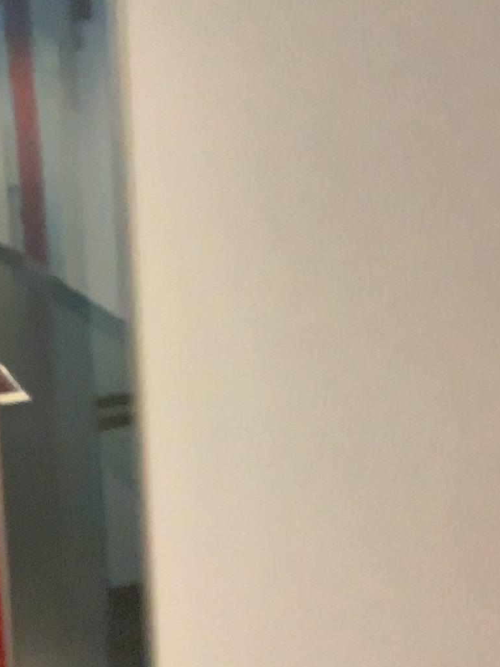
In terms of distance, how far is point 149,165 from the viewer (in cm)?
48

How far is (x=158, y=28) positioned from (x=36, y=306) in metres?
0.53

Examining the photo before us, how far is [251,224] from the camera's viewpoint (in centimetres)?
39

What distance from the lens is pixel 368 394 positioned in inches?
12.6

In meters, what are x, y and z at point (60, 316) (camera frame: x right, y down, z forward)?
(-0.17, -0.02, 0.94)

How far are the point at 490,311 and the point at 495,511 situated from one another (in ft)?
0.16

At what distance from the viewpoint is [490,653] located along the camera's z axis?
0.90 feet

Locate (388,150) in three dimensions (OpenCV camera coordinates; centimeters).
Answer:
(4, -5, 29)

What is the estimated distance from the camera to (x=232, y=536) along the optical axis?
44 cm

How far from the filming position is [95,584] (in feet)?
3.28

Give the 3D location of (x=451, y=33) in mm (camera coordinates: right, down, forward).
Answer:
(50, -74, 258)

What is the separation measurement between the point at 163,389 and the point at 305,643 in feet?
0.46

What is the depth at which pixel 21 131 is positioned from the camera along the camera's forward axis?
0.93 metres

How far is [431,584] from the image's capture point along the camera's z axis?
30 centimetres

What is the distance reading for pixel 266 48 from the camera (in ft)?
1.20

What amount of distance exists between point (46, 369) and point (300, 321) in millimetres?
635

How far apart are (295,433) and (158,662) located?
0.66 feet
